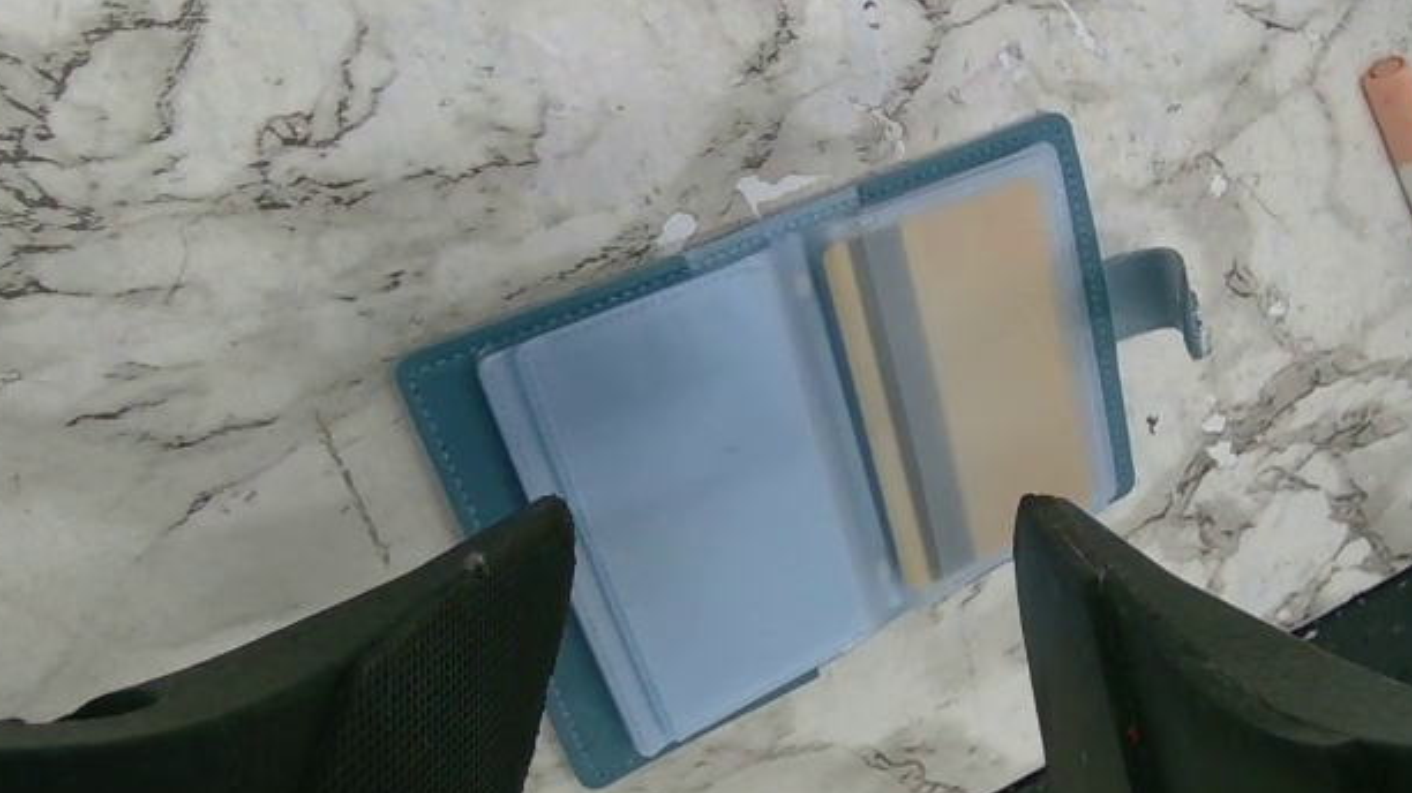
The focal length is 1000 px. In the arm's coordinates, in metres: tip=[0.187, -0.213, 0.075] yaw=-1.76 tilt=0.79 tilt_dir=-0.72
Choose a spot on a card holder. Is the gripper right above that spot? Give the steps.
Card holder: at (787, 404)
Spot straight below the gripper: (672, 432)
Gap right in the picture ~ 0.026 m
Gap up in the picture ~ 0.002 m
Picture right, in the arm's axes = (cos(yaw), sin(yaw)) = (cos(-1.76), sin(-1.76)) = (-0.188, -0.982)
Picture up, in the arm's axes = (-sin(yaw), cos(yaw)) = (0.982, -0.188)
Move = gap right * picture right + gap up * picture up = 0.026 * (-0.188, -0.982) + 0.002 * (0.982, -0.188) = (-0.003, -0.026) m
New position = tip + move = (0.187, -0.213) + (-0.003, -0.026) = (0.184, -0.239) m
Distance to move = sqrt((-0.003)**2 + (-0.026)**2) = 0.026 m
Lined up (within 0.02 m)? 0.026 >= 0.02, so no
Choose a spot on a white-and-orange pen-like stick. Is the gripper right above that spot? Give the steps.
White-and-orange pen-like stick: at (1392, 91)
Spot straight below the gripper: (672, 432)
Gap right in the picture ~ 0.215 m
Gap up in the picture ~ 0.073 m
Picture right, in the arm's axes = (cos(yaw), sin(yaw)) = (cos(-1.76), sin(-1.76)) = (-0.188, -0.982)
Picture up, in the arm's axes = (-sin(yaw), cos(yaw)) = (0.982, -0.188)
Move = gap right * picture right + gap up * picture up = 0.215 * (-0.188, -0.982) + 0.073 * (0.982, -0.188) = (0.031, -0.225) m
New position = tip + move = (0.187, -0.213) + (0.031, -0.225) = (0.218, -0.438) m
Distance to move = sqrt(0.031**2 + (-0.225)**2) = 0.227 m
Lined up (within 0.02 m)? 0.227 >= 0.02, so no
